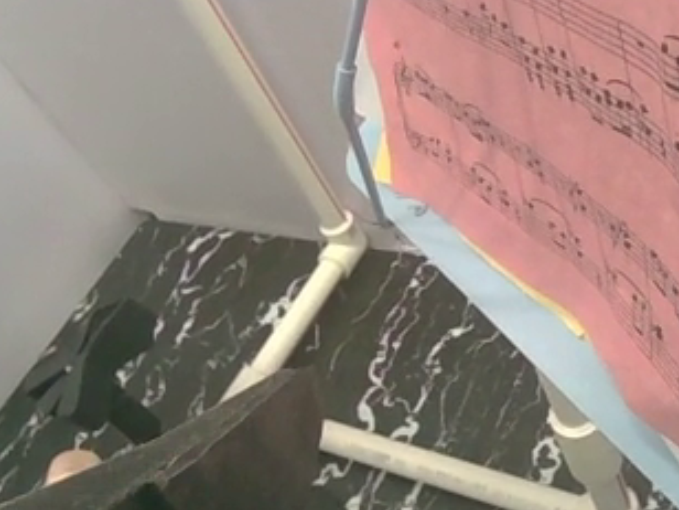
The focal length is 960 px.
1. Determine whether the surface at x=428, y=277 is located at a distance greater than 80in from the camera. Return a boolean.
false
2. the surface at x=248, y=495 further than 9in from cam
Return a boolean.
false
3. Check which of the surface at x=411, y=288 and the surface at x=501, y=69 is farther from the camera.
the surface at x=411, y=288
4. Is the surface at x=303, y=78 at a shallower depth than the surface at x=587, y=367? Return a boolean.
false
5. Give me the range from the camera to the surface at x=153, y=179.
approx. 43.4in
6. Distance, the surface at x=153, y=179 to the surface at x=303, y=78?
approx. 13.0in
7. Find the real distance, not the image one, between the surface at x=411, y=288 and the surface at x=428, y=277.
approx. 0.8in
